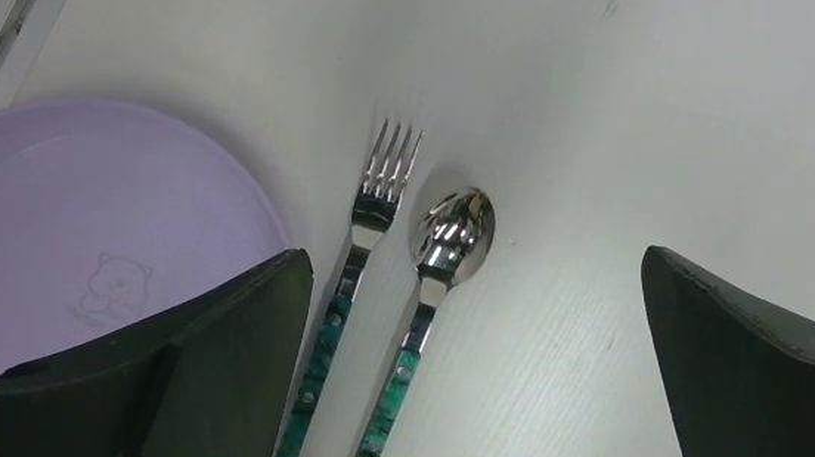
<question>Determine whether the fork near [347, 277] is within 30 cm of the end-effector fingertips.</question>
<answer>Yep.</answer>
